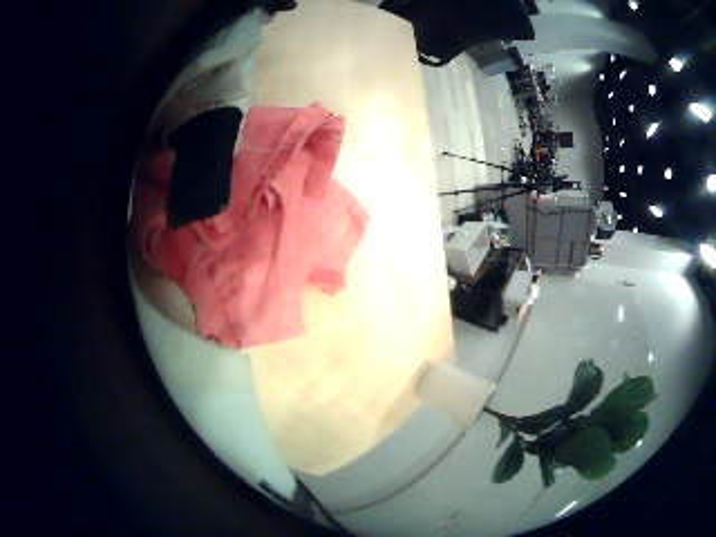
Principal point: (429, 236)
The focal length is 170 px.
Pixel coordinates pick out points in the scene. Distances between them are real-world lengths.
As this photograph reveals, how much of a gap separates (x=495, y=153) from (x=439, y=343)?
3062 millimetres

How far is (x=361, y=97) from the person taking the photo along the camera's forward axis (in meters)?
0.229

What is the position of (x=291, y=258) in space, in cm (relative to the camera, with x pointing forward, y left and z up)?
(15.5, 15.4, -2.5)

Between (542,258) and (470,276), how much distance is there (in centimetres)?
110.1

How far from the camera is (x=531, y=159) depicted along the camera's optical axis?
128.54 inches

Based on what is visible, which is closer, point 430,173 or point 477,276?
point 430,173

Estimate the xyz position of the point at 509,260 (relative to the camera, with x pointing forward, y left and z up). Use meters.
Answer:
(1.487, -0.753, -0.229)

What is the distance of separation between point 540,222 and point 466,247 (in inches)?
43.11

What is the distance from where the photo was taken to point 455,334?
1.269 meters

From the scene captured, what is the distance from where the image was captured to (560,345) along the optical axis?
885 millimetres

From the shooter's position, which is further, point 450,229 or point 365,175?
point 450,229

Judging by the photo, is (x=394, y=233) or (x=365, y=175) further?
(x=394, y=233)

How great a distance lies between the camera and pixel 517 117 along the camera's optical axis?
3.976 metres

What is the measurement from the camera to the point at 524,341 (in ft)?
3.407

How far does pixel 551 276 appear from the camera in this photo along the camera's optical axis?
1659 mm

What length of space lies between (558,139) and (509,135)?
8.801 feet

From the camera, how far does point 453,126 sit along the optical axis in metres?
1.690

